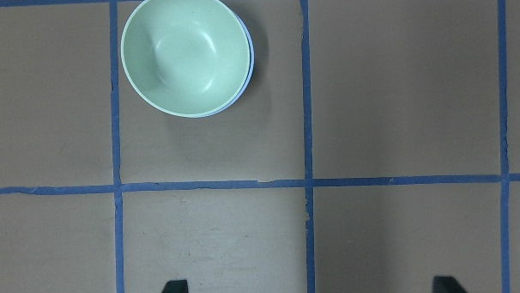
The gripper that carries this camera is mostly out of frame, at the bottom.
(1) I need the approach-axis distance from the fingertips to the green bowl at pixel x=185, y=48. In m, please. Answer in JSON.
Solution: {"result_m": 0.349}
